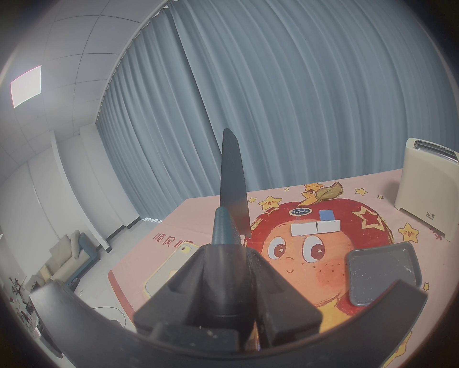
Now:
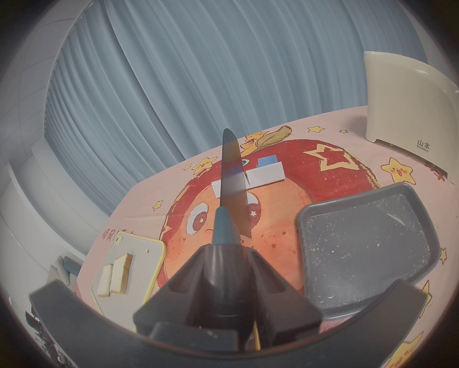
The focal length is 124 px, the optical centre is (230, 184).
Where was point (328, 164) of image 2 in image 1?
[366, 224]
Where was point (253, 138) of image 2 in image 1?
[312, 189]
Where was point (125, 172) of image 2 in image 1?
[169, 180]
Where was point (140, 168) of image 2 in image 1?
[185, 180]
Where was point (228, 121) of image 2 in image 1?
[279, 159]
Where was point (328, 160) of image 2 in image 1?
[367, 221]
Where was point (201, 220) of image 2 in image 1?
[281, 250]
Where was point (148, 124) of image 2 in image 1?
[205, 145]
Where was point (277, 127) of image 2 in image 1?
[331, 182]
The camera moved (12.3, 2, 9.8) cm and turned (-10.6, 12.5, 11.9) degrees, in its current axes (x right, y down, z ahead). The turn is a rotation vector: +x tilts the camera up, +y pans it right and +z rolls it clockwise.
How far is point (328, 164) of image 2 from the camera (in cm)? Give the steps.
In image 1: (366, 224)
Lens distortion: too large to triangulate
Depth by eye ≈ 16.0 cm
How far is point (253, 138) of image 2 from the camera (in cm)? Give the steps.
In image 1: (312, 189)
Lens distortion: too large to triangulate
Depth by eye ≈ 34.3 cm
